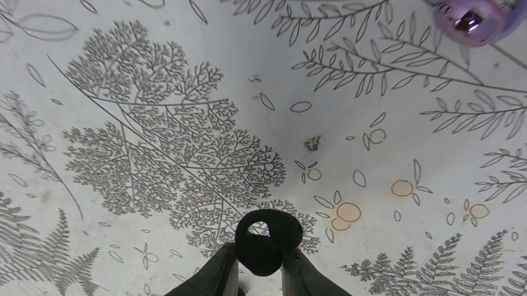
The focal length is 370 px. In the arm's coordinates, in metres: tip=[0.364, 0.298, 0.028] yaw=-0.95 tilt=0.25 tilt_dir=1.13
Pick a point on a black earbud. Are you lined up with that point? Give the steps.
Black earbud: pixel (266, 240)
Going straight down, the gripper lands at: (259, 248)
Gap right in the picture ~ 0.003 m
Gap up in the picture ~ 0.004 m
Picture right, in the arm's axes = (cos(yaw), sin(yaw)) = (cos(-0.95), sin(-0.95)) = (0.582, -0.813)
Picture up, in the arm's axes = (-sin(yaw), cos(yaw)) = (0.813, 0.582)
Move = gap right * picture right + gap up * picture up = 0.003 * (0.582, -0.813) + 0.004 * (0.813, 0.582) = (0.005, 0.000) m
Target = tip + move = (0.364, 0.298) + (0.005, 0.000) = (0.369, 0.298) m
Length of the move = sqrt(0.005**2 + 0.000**2) = 0.005 m
Lined up (within 0.02 m)? 0.005 < 0.02, so yes
